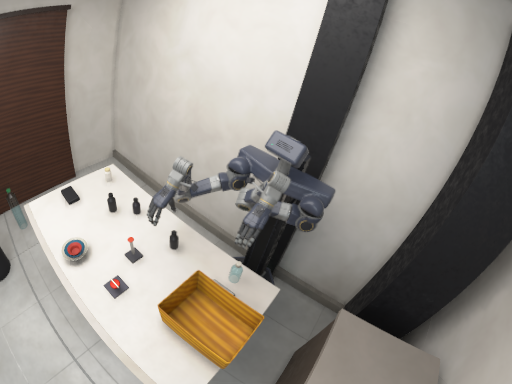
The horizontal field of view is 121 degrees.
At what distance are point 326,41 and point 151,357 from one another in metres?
1.738

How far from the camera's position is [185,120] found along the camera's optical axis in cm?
205.0

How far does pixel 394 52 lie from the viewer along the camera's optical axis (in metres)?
1.026

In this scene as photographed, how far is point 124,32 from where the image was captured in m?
2.028

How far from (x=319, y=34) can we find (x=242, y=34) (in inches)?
23.54

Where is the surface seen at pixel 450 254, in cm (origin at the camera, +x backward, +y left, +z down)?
(-97.4, -103.6, 33.3)

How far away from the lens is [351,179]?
4.867 ft

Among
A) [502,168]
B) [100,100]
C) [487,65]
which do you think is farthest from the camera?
[100,100]

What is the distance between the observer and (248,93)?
5.320 feet

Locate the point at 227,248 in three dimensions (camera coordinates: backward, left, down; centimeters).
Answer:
(-231.3, 27.8, 55.0)

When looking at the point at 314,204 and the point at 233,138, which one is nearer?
the point at 314,204

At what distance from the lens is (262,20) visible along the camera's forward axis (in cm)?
132.6

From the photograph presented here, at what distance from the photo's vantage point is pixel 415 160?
1.207 meters

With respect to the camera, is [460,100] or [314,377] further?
[460,100]

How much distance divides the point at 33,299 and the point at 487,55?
11.415 feet

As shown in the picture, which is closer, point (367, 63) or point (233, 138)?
point (367, 63)

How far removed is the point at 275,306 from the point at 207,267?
994 millimetres

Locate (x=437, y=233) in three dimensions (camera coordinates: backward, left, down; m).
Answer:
(-0.986, -0.926, 0.212)

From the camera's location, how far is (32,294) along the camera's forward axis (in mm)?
1268

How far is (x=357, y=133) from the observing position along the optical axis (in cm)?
134.5

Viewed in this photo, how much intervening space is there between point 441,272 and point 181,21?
2.589 m

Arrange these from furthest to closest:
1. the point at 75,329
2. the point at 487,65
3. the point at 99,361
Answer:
the point at 75,329 > the point at 99,361 > the point at 487,65

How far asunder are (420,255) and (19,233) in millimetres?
3348
